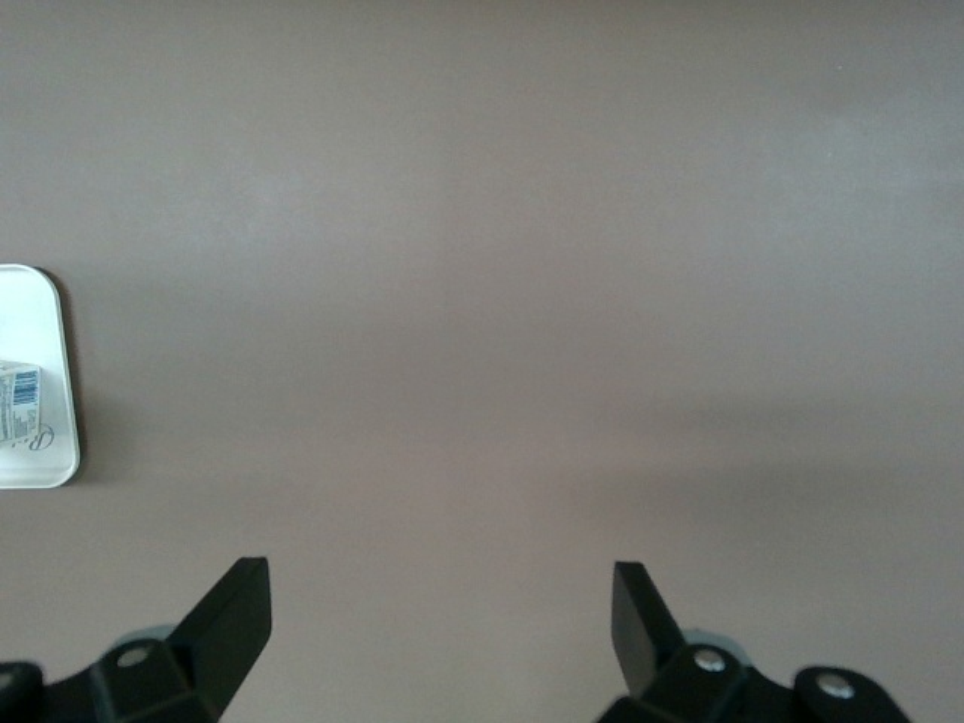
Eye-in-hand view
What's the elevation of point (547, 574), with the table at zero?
0.000 m
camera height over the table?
0.553 m
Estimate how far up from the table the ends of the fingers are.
0.400 m
